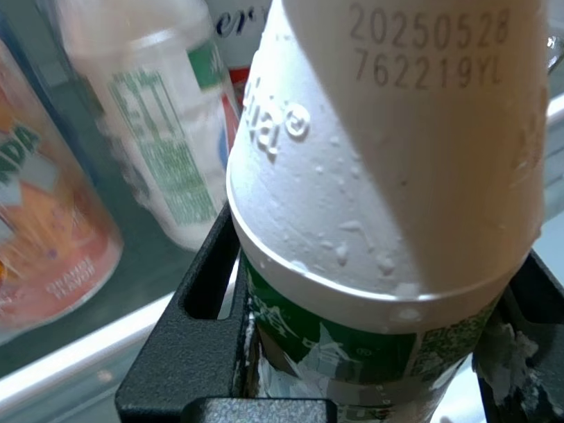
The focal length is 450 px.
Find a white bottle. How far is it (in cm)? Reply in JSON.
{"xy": [132, 10], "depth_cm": 14.4}
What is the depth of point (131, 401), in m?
0.068
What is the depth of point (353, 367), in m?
0.081
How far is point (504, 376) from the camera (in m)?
0.085
